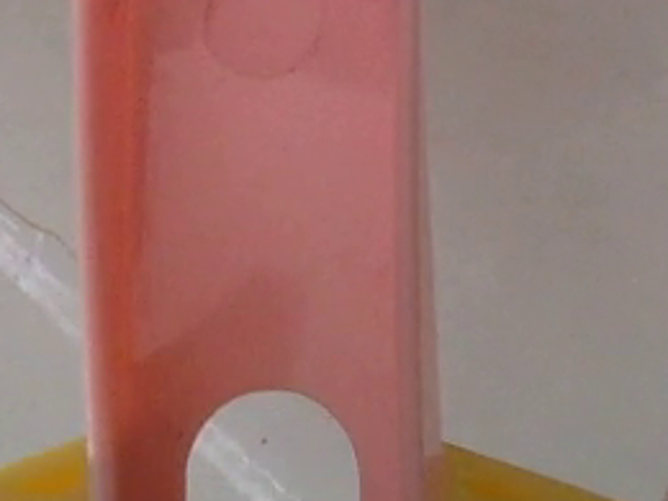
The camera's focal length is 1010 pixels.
Which sits closer to the camera, point <335, 142> or point <656, 96>, in this frame? Answer: Point <335, 142>
Estimate depth: point <206, 137>. Use cm. Answer: 7.5 cm
Which one is closer to the lens, point <283, 265> or point <633, 137>, in this image? Answer: Point <283, 265>
What depth does the camera see point <358, 373> at in cm? Answer: 7.7 cm
Is point <386, 122> nearer than 3.2 cm to the camera or not? Answer: No
